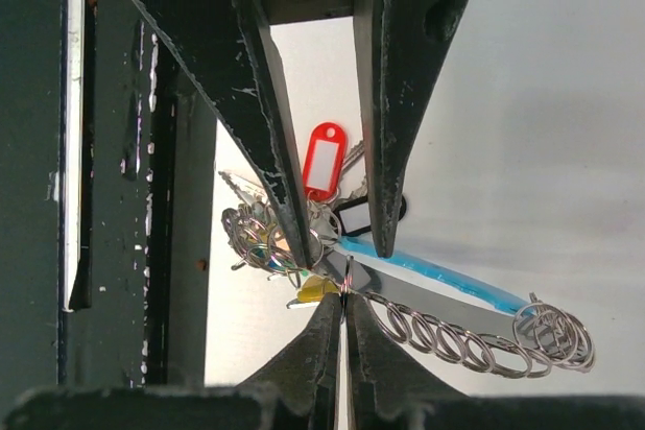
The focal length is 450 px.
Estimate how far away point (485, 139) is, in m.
0.275
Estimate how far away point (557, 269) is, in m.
0.280
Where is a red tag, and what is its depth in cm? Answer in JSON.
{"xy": [320, 174], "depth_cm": 28.1}
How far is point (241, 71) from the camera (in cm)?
9.8
